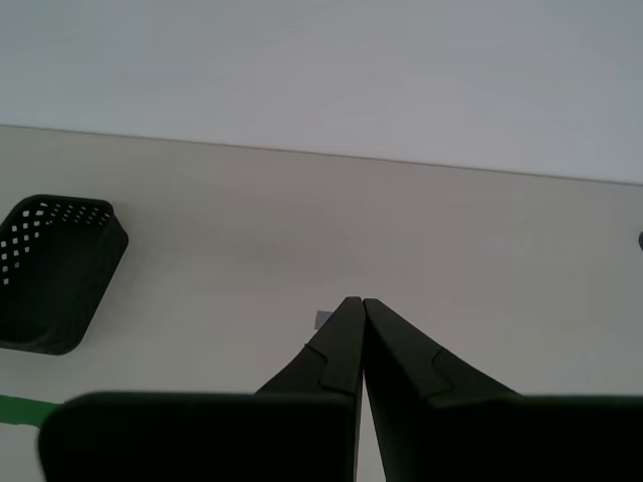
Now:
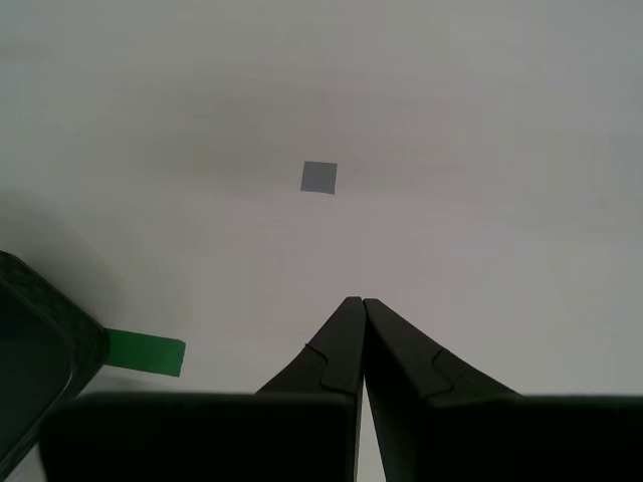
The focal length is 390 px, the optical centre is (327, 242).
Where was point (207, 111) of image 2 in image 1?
[253, 276]
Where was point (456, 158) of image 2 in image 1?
[414, 308]
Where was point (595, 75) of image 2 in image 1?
[497, 259]
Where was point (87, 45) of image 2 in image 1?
[179, 233]
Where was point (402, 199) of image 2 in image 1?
hidden
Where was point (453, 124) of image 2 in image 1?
[411, 287]
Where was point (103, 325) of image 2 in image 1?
hidden
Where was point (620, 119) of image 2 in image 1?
[515, 286]
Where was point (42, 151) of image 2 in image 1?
[142, 298]
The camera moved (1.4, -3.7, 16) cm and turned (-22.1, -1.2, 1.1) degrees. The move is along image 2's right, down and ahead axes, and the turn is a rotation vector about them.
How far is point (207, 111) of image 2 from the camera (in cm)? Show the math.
Match in image 1: (253, 276)
Lens distortion: small
Corrected for the turn = (253, 276) rotated by (22.1, 1.2, -1.1) degrees = (258, 123)
Shift in x = 258 − 207 = 51 px
Pixels from centre = 258 − 327 = -69 px
Depth = (focal length × move right − pixels from centre × move ahead) ÷ shift = (390 × 1.4 − (-69) × 16) ÷ 51 = (546 − (-1104)) ÷ 51 = 1650 ÷ 51 = 32.4 cm
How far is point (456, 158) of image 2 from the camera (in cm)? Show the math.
Match in image 1: (414, 308)
Lens distortion: small
Corrected for the turn = (414, 308) rotated by (22.1, 1.2, -1.1) degrees = (423, 154)
Shift in x = 423 − 456 = -33 px
Pixels from centre = 423 − 327 = 96 px
Depth = (focal length × move right − pixels from centre × move ahead) ÷ shift = (390 × 1.4 − 96 × 16) ÷ (-33) = (546 − 1536) ÷ (-33) = -990 ÷ (-33) = 30.0 cm
